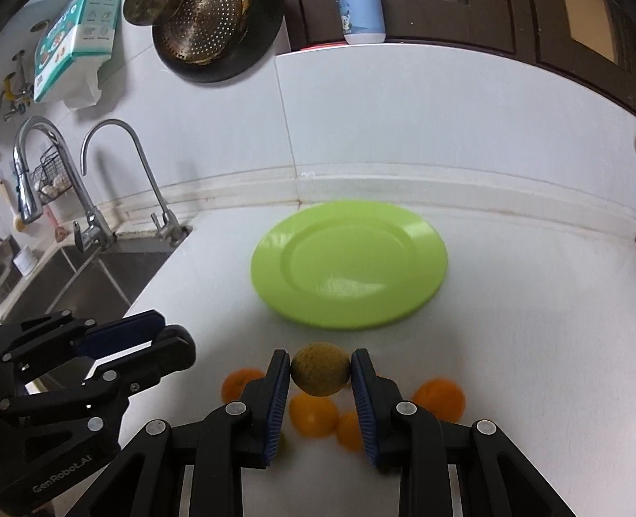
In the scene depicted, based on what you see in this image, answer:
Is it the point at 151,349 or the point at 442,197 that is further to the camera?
the point at 442,197

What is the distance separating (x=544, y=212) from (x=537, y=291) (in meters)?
0.19

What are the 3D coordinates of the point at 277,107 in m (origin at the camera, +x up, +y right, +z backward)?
(0.230, -0.061, -0.365)

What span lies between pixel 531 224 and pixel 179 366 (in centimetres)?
47.3

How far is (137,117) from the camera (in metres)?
0.40

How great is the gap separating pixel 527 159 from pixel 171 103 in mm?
593

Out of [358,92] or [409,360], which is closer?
[409,360]

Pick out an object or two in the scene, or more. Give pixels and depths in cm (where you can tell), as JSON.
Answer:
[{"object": "tiled wall", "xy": [404, 126], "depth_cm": 34.2}, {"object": "green plate", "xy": [349, 267], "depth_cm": 30.1}, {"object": "metal colander", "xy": [210, 20]}, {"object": "steel sink", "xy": [73, 281]}, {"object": "dull yellow-brown fruit", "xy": [320, 369], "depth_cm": 10.8}]

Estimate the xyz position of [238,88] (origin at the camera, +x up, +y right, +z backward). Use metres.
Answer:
(0.267, -0.122, -0.352)

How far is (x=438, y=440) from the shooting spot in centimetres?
5.3

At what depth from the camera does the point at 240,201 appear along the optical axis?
47.4cm

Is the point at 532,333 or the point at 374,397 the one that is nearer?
the point at 374,397

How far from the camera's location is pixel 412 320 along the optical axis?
238mm

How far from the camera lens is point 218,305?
29.0 cm

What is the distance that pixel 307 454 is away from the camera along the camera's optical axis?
0.516ft

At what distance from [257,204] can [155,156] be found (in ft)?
0.83

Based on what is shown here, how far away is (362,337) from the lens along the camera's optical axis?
0.761ft

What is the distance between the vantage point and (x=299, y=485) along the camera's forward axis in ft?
0.46
